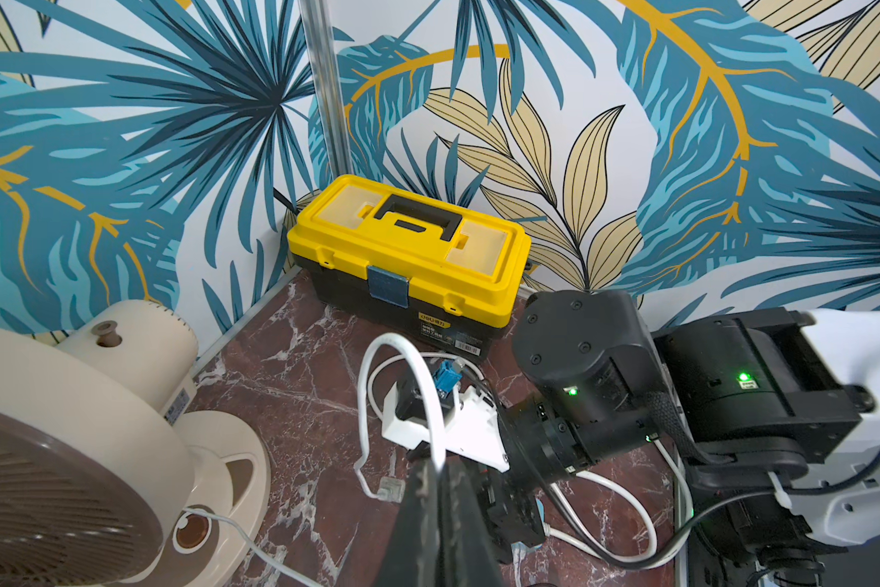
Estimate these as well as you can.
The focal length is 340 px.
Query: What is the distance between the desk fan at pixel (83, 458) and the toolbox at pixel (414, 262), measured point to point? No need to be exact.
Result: 0.34 metres.
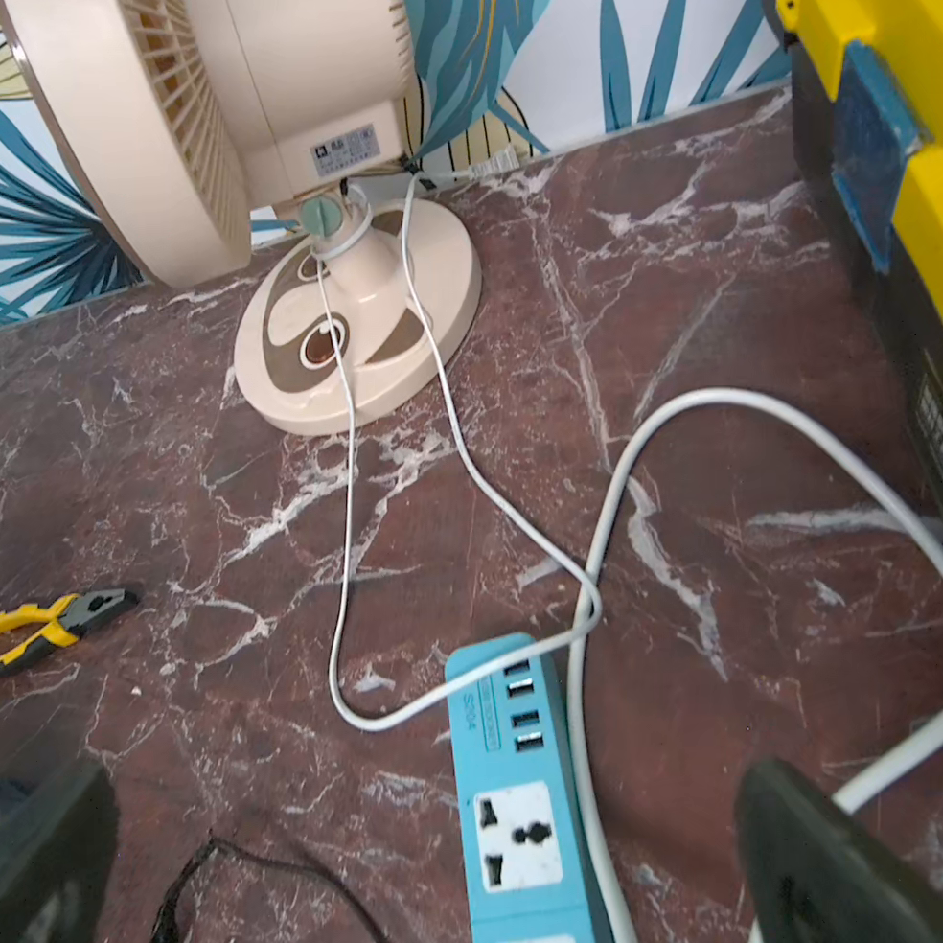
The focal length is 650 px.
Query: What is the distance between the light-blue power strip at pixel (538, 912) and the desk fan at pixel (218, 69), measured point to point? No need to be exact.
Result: 0.40 metres.
